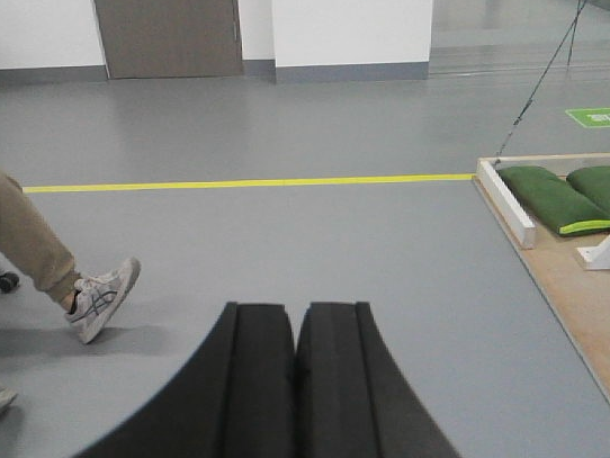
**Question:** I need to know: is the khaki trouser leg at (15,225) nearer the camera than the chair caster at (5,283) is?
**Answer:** yep

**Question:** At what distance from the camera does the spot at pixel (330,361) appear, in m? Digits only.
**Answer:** 0.11

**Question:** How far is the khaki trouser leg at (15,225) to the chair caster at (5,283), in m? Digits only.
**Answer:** 0.43

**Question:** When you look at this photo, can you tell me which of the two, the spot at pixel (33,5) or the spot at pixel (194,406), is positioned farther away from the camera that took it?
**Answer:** spot at pixel (33,5)

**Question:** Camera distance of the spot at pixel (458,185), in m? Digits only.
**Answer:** 2.15

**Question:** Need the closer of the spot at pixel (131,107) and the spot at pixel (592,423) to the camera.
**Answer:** spot at pixel (592,423)

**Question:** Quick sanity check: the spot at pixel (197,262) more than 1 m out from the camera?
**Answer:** yep

